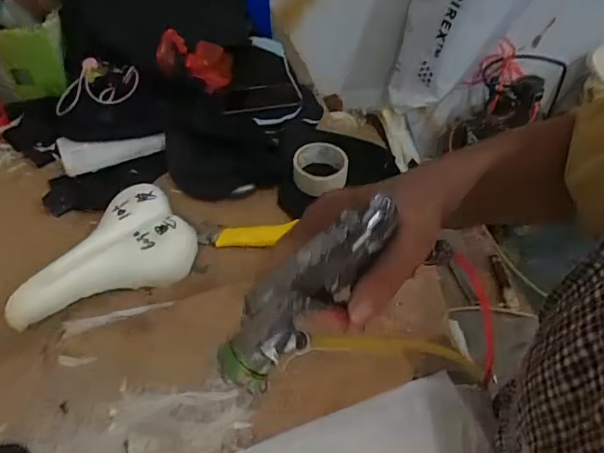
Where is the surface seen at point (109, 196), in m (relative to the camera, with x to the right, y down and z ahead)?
(-0.314, -0.050, 0.762)

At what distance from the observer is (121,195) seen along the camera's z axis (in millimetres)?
672

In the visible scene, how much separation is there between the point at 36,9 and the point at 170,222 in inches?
23.19

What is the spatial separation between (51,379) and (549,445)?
21.49 inches

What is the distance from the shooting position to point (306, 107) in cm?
90.5

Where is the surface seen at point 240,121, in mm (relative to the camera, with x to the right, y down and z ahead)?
(-112, -191, 847)

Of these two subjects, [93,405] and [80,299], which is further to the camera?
[80,299]

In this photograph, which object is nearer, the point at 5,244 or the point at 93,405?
the point at 93,405

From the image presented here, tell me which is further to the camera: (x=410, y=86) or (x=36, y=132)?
(x=410, y=86)

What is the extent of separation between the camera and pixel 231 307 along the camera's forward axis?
624 millimetres

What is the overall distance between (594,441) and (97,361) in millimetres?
545

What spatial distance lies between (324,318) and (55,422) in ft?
1.434

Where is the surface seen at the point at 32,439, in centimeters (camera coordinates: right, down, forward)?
(-30.9, 24.4, 53.5)

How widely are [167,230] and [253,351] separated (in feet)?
1.363

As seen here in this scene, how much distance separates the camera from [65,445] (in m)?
0.534

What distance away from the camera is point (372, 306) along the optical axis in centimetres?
26.3

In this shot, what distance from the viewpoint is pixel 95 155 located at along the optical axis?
784mm

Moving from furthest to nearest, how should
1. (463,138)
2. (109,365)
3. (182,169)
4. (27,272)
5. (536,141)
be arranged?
(463,138)
(182,169)
(27,272)
(109,365)
(536,141)

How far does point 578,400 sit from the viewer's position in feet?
0.881

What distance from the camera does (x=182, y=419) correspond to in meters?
0.553

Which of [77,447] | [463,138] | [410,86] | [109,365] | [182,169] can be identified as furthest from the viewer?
[463,138]

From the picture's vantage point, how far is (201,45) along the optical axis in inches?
31.73

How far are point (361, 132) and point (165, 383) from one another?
54.9 centimetres
